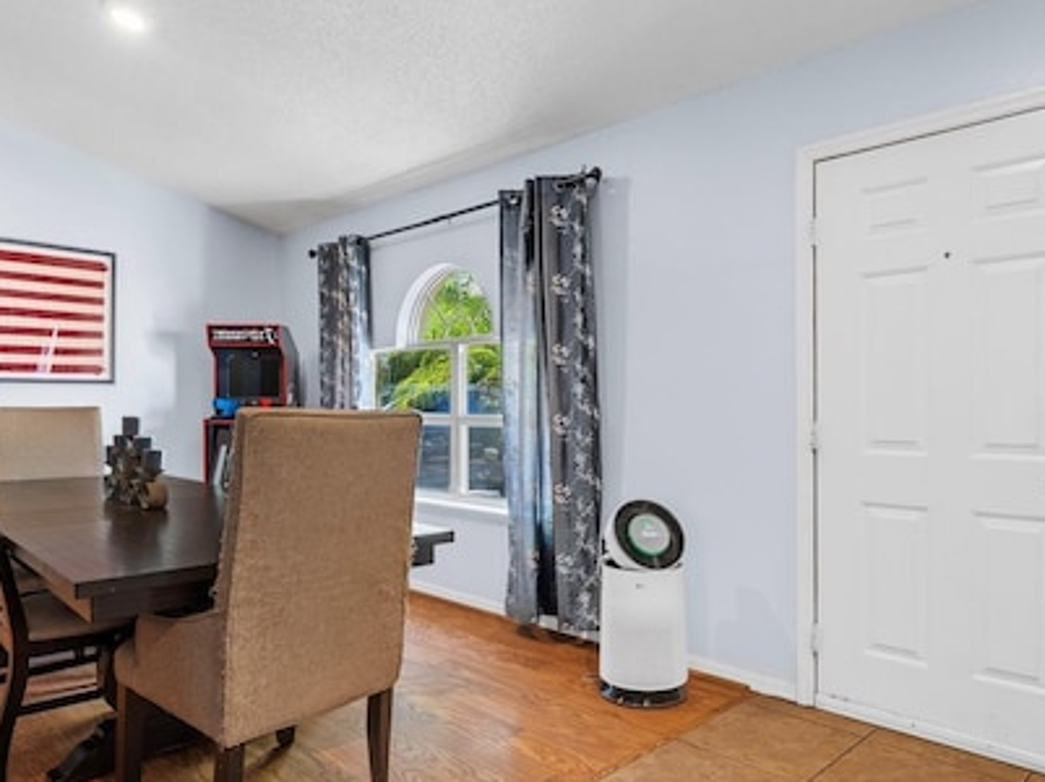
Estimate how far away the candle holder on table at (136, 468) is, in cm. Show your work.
Edge pixels: (127, 416), (140, 509)
Actual size ≈ 34.5 cm
Size in the image = sqrt((140 - 127)^2 + (509 - 416)^2) = 94 px
Focal length ≈ 760 px
Depth = focal length * actual size / size in the image = 760 * 34.5 / 94 = 278.9 cm
